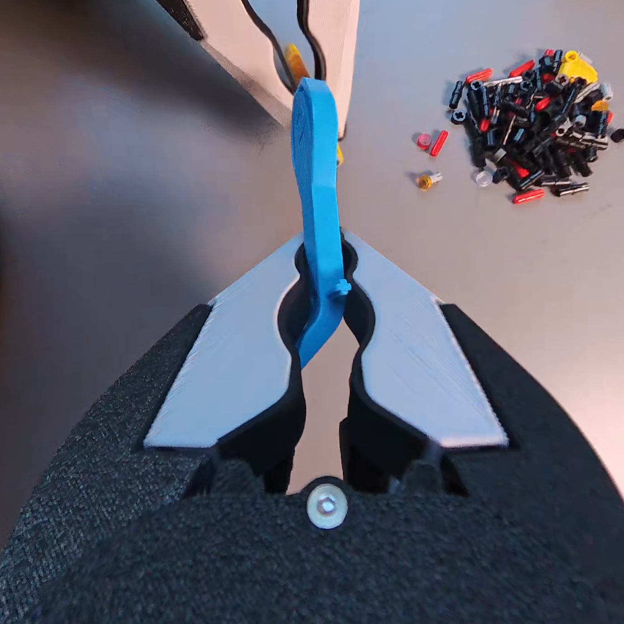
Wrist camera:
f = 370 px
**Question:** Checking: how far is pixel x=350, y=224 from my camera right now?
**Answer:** Measured from the camera, pixel x=350, y=224 is 7.9 in away.

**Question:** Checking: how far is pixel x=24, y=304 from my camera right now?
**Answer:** Measured from the camera, pixel x=24, y=304 is 8.3 in away.

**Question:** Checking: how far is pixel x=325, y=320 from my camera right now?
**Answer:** Measured from the camera, pixel x=325, y=320 is 4.2 in away.

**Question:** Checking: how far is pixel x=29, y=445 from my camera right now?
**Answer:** Measured from the camera, pixel x=29, y=445 is 8.0 in away.

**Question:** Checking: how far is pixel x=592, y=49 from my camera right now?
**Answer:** Measured from the camera, pixel x=592, y=49 is 7.7 in away.

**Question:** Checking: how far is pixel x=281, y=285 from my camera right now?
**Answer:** Measured from the camera, pixel x=281, y=285 is 4.0 in away.

